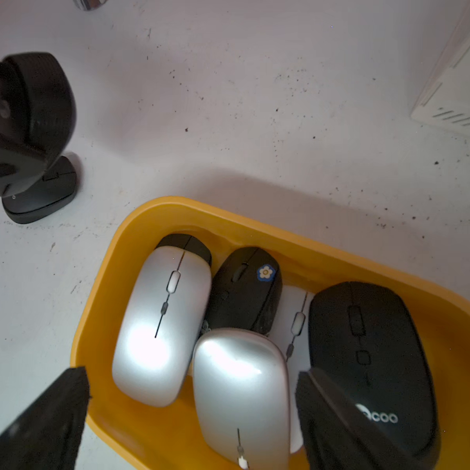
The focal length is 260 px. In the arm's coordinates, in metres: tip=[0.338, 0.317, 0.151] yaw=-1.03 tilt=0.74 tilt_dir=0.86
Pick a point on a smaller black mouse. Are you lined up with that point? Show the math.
Smaller black mouse: pixel (244, 292)
Spot straight below the gripper: (231, 351)
Gap right in the picture ≈ 0.006 m
Gap up in the picture ≈ 0.034 m
Picture right, in the arm's axes = (cos(yaw), sin(yaw)) = (cos(-1.03), sin(-1.03)) = (0.515, -0.857)
Picture up, in the arm's axes = (-sin(yaw), cos(yaw)) = (0.857, 0.515)
Move = gap right × picture right + gap up × picture up = 0.006 × (0.515, -0.857) + 0.034 × (0.857, 0.515) = (0.032, 0.012) m
New position = tip + move = (0.338, 0.317) + (0.032, 0.012) = (0.370, 0.329) m
Length of the move = √(0.032² + 0.012²) = 0.034 m
Lined up (within 0.02 m)? 0.034 ≥ 0.02, so no
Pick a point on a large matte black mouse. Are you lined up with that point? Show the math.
Large matte black mouse: pixel (370, 354)
Spot straight below the gripper: (231, 351)
Gap right in the picture ≈ 0.078 m
Gap up in the picture ≈ 0.001 m
Picture right, in the arm's axes = (cos(yaw), sin(yaw)) = (cos(-1.03), sin(-1.03)) = (0.515, -0.857)
Picture up, in the arm's axes = (-sin(yaw), cos(yaw)) = (0.857, 0.515)
Move = gap right × picture right + gap up × picture up = 0.078 × (0.515, -0.857) + 0.001 × (0.857, 0.515) = (0.041, -0.066) m
New position = tip + move = (0.338, 0.317) + (0.041, -0.066) = (0.379, 0.251) m
Length of the move = √(0.041² + (-0.066)²) = 0.078 m
Lined up (within 0.02 m)? 0.078 ≥ 0.02, so no
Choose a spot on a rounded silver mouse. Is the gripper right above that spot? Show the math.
Rounded silver mouse: pixel (241, 386)
Spot straight below the gripper: (231, 351)
Gap right in the picture ≈ 0.004 m
Gap up in the picture ≈ -0.018 m
Picture right, in the arm's axes = (cos(yaw), sin(yaw)) = (cos(-1.03), sin(-1.03)) = (0.515, -0.857)
Picture up, in the arm's axes = (-sin(yaw), cos(yaw)) = (0.857, 0.515)
Move = gap right × picture right + gap up × picture up = 0.004 × (0.515, -0.857) + (-0.018) × (0.857, 0.515) = (-0.013, -0.013) m
New position = tip + move = (0.338, 0.317) + (-0.013, -0.013) = (0.325, 0.304) m
Length of the move = √((-0.013)² + (-0.013)²) = 0.018 m
Lined up (within 0.02 m)? 0.018 < 0.02, so yes
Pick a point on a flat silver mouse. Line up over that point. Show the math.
Flat silver mouse: pixel (163, 326)
Spot straight below the gripper: (231, 351)
Gap right in the picture ≈ -0.050 m
Gap up in the picture ≈ 0.012 m
Picture right, in the arm's axes = (cos(yaw), sin(yaw)) = (cos(-1.03), sin(-1.03)) = (0.515, -0.857)
Picture up, in the arm's axes = (-sin(yaw), cos(yaw)) = (0.857, 0.515)
Move = gap right × picture right + gap up × picture up = -0.050 × (0.515, -0.857) + 0.012 × (0.857, 0.515) = (-0.015, 0.049) m
New position = tip + move = (0.338, 0.317) + (-0.015, 0.049) = (0.323, 0.366) m
Length of the move = √((-0.015)² + 0.049²) = 0.051 m
Lined up already (within 0.02 m)? 0.051 ≥ 0.02, so no
